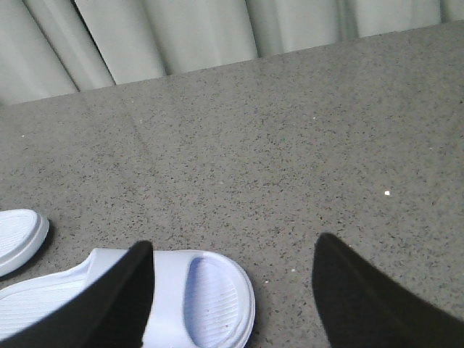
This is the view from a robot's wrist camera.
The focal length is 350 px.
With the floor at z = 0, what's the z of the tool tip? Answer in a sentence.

The tips are 17.1 centimetres up.

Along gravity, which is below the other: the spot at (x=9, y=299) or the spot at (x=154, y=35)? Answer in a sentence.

The spot at (x=9, y=299) is lower.

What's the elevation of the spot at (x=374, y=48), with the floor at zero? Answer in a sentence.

Its height is 0.0 centimetres.

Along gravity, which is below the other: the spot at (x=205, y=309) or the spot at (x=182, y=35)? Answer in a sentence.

It's the spot at (x=205, y=309).

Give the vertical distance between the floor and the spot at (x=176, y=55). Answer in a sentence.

It's 2.5 centimetres up.

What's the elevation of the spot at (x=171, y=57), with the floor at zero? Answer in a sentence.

Its height is 2.4 centimetres.

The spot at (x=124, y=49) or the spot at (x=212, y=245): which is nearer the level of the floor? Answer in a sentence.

It's the spot at (x=212, y=245).

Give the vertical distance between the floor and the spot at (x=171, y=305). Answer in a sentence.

It's 4.3 centimetres up.

